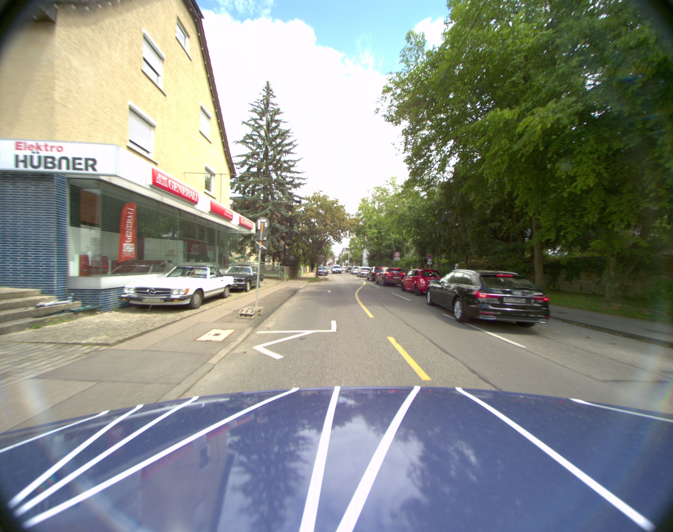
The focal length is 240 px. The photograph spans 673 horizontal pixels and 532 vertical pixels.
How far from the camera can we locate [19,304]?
5.29 m

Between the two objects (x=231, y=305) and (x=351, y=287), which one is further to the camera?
(x=351, y=287)

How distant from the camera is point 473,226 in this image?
50.2 ft

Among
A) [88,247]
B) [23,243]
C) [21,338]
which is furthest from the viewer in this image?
[88,247]

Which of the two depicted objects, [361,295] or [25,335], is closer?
[25,335]

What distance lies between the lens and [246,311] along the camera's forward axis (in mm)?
7992

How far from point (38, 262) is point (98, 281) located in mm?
1144

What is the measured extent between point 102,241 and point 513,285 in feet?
35.5

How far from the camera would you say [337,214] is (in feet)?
74.3

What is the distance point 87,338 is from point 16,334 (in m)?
1.06

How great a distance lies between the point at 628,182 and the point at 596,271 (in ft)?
15.6

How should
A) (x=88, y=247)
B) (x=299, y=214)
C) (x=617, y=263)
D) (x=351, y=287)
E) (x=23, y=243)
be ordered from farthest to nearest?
(x=299, y=214) > (x=351, y=287) > (x=617, y=263) > (x=88, y=247) > (x=23, y=243)

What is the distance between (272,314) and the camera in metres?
7.86

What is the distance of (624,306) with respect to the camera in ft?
31.7

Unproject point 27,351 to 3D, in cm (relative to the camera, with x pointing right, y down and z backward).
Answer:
(-524, 139, -399)

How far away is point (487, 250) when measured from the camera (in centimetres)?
1583

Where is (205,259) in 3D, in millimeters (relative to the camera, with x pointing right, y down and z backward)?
(-6552, -468, -11673)

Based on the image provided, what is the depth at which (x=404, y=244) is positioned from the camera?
39.3 m

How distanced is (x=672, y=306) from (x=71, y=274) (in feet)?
55.0

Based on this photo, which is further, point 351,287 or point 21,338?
point 351,287

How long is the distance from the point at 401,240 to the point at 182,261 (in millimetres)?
37498

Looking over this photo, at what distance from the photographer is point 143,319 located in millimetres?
6375

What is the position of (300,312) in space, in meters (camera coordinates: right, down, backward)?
(-1.35, 1.59, -8.61)
